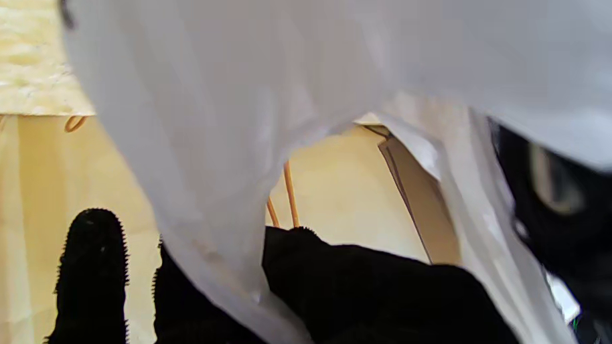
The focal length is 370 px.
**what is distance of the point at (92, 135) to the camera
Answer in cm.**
I'd estimate 42.8 cm.

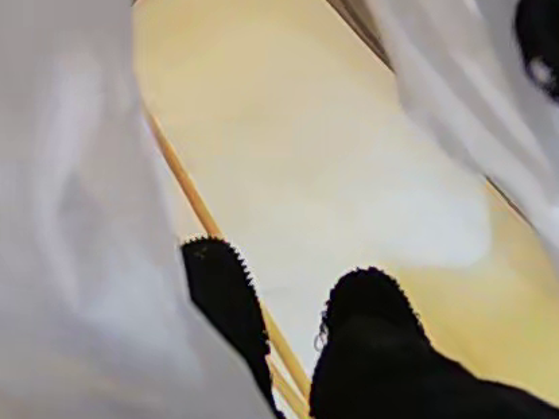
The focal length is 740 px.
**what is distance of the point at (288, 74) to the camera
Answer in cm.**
I'd estimate 63.9 cm.

